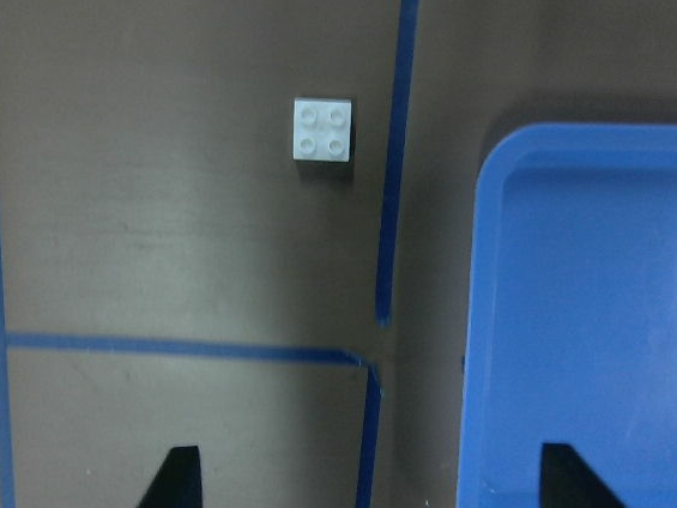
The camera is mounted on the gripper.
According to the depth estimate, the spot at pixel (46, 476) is 369 millimetres from the camera.
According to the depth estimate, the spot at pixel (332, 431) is 373 millimetres from the camera.
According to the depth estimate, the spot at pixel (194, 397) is 362 millimetres from the camera.
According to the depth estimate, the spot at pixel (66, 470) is 369 millimetres from the camera.
